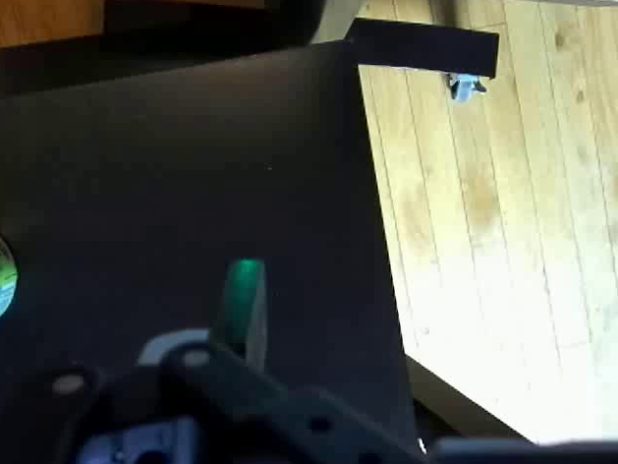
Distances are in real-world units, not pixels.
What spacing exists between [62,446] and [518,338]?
1.326 metres

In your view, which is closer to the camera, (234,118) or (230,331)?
(230,331)

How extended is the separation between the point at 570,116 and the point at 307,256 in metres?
0.929

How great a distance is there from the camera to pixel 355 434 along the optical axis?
0.092 m

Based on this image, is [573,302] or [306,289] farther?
[573,302]

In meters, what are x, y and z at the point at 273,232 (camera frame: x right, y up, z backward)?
(-0.026, 0.000, -0.534)

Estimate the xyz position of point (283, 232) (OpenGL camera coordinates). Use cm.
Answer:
(-1.9, 0.0, -53.4)

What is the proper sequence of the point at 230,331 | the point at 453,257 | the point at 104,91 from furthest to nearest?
the point at 453,257, the point at 104,91, the point at 230,331

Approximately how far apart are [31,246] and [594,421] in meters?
1.171

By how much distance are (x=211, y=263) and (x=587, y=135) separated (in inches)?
38.73

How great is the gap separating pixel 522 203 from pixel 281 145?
2.914 ft

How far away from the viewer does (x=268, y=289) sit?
0.539 metres

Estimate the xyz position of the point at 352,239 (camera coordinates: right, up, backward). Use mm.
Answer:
(32, -5, -535)

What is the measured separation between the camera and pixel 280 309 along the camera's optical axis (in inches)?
21.29

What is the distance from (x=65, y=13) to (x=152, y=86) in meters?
0.856

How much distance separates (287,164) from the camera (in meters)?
0.528

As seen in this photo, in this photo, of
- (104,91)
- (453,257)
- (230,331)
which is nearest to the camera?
(230,331)

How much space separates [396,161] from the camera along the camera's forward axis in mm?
1299

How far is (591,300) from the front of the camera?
4.391 ft

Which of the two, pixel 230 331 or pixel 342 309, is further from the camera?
pixel 342 309

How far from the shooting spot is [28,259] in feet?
1.748

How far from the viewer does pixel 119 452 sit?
11.3 cm

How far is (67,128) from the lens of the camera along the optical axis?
0.522m
